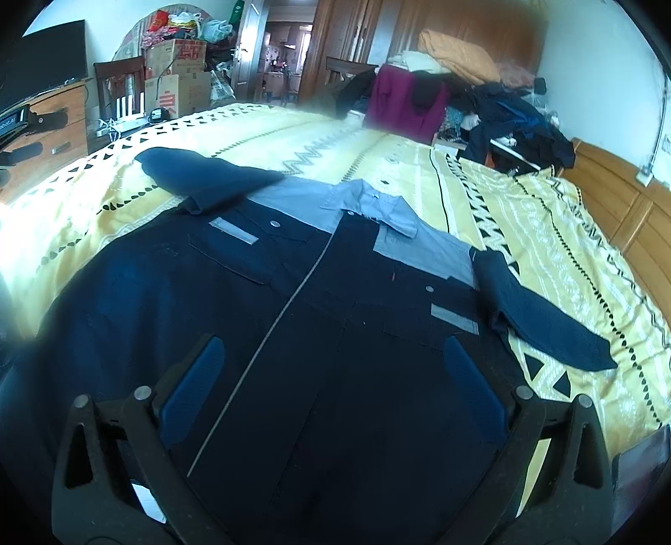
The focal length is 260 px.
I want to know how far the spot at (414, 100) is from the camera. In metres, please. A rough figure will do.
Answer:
approx. 1.3 m
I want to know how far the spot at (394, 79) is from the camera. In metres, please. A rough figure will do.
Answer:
approx. 1.2 m
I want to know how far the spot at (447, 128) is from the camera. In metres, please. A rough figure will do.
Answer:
approx. 1.4 m
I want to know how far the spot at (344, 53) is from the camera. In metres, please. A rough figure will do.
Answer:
approx. 1.6 m
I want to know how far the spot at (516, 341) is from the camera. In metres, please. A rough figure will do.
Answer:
approx. 0.3 m
